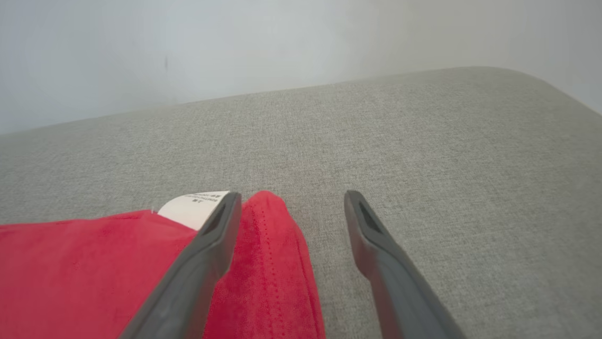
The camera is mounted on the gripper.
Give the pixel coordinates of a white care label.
(190, 208)
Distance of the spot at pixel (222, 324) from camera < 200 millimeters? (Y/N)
Y
